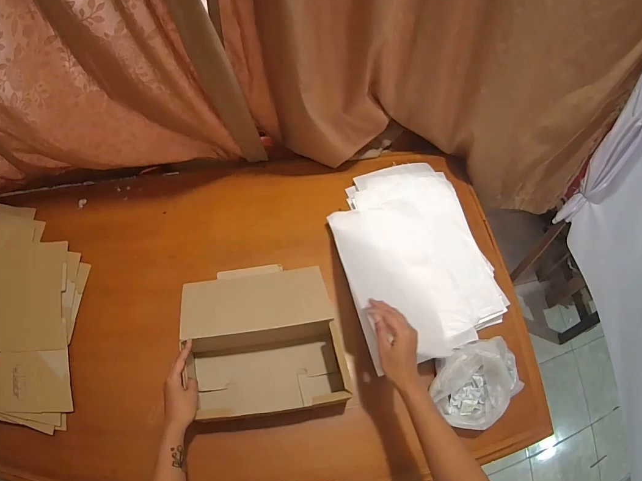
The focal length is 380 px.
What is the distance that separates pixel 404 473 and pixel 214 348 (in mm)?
420

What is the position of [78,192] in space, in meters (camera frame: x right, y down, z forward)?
(-0.644, -0.115, 0.847)

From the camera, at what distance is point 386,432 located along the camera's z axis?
63.5 cm

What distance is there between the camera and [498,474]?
1.178 meters

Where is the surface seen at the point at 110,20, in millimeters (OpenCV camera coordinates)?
(-343, -353, 466)

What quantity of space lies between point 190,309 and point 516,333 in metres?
0.685

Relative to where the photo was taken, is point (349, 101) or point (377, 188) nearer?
point (349, 101)

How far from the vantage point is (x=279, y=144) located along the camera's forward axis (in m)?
0.959

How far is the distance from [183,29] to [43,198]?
26.11 inches

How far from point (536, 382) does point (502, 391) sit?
148 millimetres

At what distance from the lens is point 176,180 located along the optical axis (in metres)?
0.888

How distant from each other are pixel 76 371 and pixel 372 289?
637mm

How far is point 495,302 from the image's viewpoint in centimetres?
74.3

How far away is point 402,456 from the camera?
0.604m

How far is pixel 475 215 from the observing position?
0.885 meters

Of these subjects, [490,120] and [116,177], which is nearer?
[490,120]

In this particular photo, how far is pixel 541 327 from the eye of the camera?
149.0cm

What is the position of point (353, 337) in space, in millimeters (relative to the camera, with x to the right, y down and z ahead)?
(63, 188, 714)

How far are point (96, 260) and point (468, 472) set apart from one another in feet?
2.712

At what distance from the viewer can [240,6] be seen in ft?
1.883
